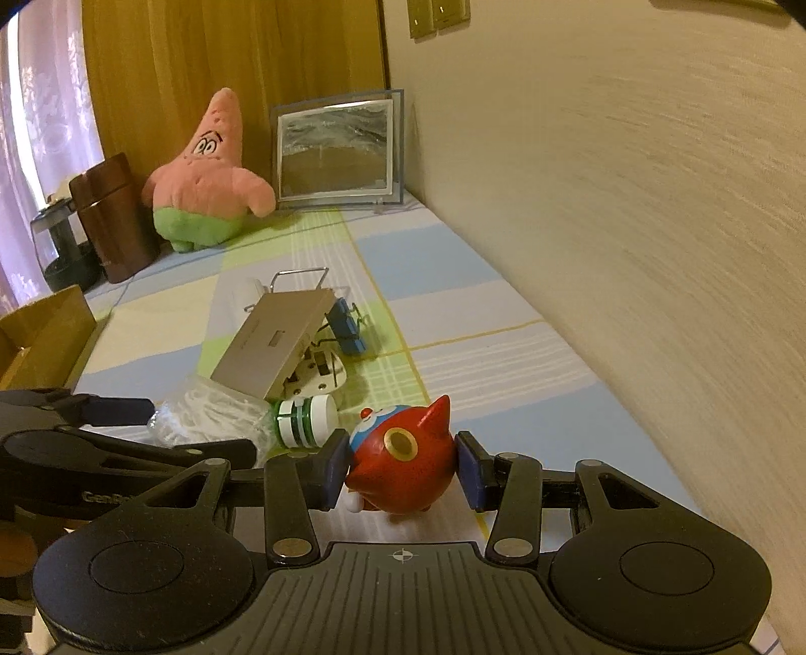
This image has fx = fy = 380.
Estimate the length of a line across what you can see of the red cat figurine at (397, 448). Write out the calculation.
Physical size ~ 3.8 cm
Opposite edges: (393, 407), (406, 515)
Size in pixels = sqrt((406 - 393)**2 + (515 - 407)**2) = 109 px
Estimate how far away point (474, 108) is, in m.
0.310
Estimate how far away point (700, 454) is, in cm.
15.6
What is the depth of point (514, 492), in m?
0.076
